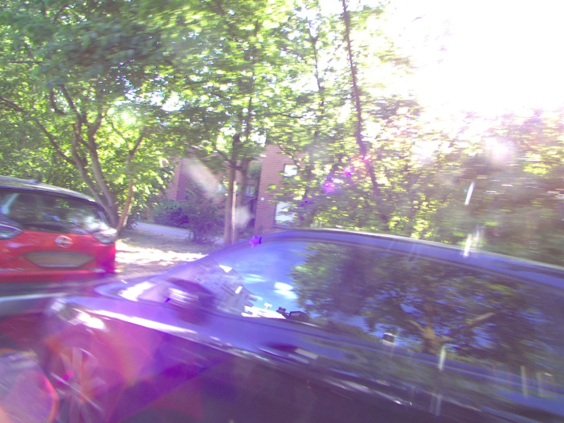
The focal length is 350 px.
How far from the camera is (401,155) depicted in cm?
895

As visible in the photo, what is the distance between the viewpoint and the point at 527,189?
12.5 ft

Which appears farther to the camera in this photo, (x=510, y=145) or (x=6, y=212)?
(x=510, y=145)

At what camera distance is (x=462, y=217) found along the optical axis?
172 inches

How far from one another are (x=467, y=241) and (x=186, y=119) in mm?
4737

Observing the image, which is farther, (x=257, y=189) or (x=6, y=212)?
(x=257, y=189)

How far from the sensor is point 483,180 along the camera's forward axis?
4.14m

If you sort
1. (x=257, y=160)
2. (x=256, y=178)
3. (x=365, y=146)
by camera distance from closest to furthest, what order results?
(x=257, y=160) < (x=365, y=146) < (x=256, y=178)

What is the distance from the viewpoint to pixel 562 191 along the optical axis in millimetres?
3828

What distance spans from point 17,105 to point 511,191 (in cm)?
1309

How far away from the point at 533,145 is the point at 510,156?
0.48 metres

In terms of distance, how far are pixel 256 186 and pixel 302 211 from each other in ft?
55.2

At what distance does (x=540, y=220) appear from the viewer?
12.4ft

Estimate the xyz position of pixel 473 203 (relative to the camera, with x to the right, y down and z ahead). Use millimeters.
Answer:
(2523, -97, 4599)

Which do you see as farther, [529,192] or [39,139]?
[39,139]

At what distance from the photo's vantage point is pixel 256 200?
24.4 meters

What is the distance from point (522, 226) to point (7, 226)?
5126 mm

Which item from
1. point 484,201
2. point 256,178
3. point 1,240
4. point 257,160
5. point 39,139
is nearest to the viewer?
point 1,240

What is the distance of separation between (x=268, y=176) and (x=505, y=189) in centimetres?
1949

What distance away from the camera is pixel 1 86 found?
1086 cm

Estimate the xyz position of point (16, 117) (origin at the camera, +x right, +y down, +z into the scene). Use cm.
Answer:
(-972, -332, 1279)

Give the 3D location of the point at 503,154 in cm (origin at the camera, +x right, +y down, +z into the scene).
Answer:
(253, -63, 400)

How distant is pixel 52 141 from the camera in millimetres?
11400
